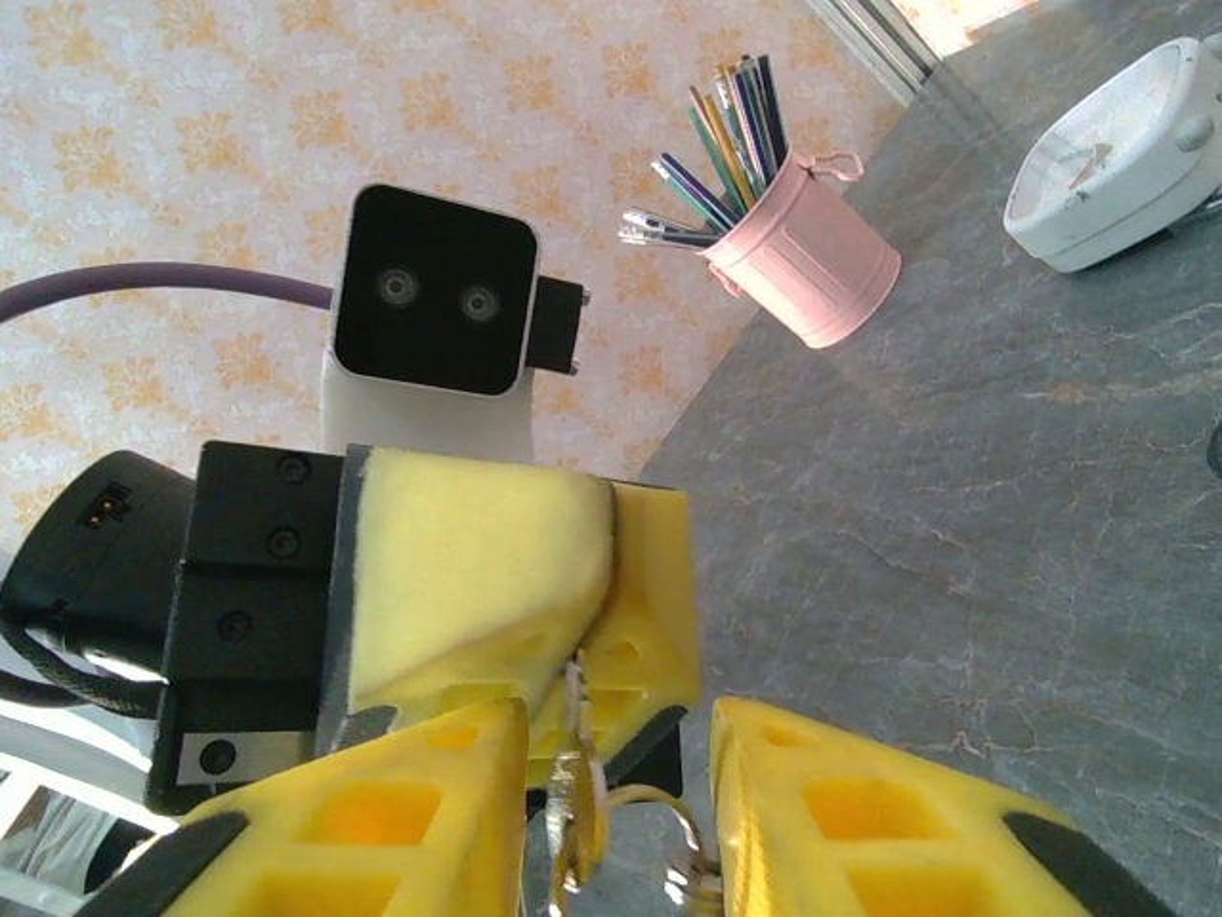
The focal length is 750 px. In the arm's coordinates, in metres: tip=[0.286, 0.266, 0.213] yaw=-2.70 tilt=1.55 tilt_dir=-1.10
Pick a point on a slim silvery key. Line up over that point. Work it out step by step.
Slim silvery key: pixel (579, 692)
Going straight down, the gripper lands at: (621, 733)
Gap right in the image ≈ 0.002 m
Gap up in the image ≈ 0.001 m
Image right, in the arm's axes = (cos(yaw), sin(yaw)) = (cos(-2.70), sin(-2.70)) = (-0.904, -0.427)
Image up, in the arm's axes = (-sin(yaw), cos(yaw)) = (0.427, -0.904)
Move = gap right · image right + gap up · image up = 0.002 · (-0.904, -0.427) + 0.001 · (0.427, -0.904) = (-0.001, -0.002) m
New position = tip + move = (0.286, 0.266) + (-0.001, -0.002) = (0.285, 0.264) m
Length of the move = √((-0.001)² + (-0.002)²) = 0.002 m
Lined up already (within 0.02 m)? 0.002 < 0.02, so yes
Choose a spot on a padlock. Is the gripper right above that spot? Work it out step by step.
Padlock: pixel (573, 831)
Going straight down, the gripper lands at: (621, 733)
Gap right in the image ≈ -0.008 m
Gap up in the image ≈ -0.010 m
Image right, in the arm's axes = (cos(yaw), sin(yaw)) = (cos(-2.70), sin(-2.70)) = (-0.904, -0.427)
Image up, in the arm's axes = (-sin(yaw), cos(yaw)) = (0.427, -0.904)
Move = gap right · image right + gap up · image up = -0.008 · (-0.904, -0.427) + (-0.010) · (0.427, -0.904) = (0.003, 0.012) m
New position = tip + move = (0.286, 0.266) + (0.003, 0.012) = (0.289, 0.278) m
Length of the move = √(0.003² + 0.012²) = 0.012 m
Lined up (within 0.02 m)? 0.012 < 0.02, so yes
